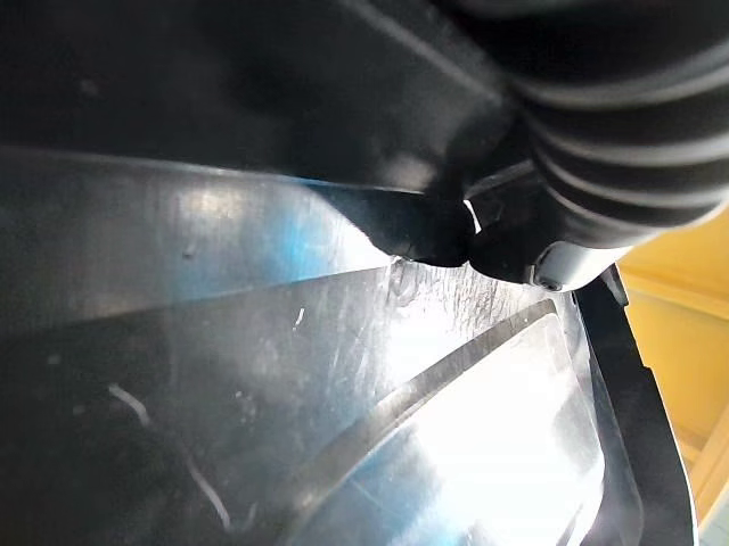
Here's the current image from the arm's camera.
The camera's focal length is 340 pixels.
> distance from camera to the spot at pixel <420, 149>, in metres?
0.08 m
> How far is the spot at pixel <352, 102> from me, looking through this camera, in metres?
0.07 m
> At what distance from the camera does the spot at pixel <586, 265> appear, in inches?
3 in
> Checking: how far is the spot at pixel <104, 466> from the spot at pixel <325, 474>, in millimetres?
52 mm
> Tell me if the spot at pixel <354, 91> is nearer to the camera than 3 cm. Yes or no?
no
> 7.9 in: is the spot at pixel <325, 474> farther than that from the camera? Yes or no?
no
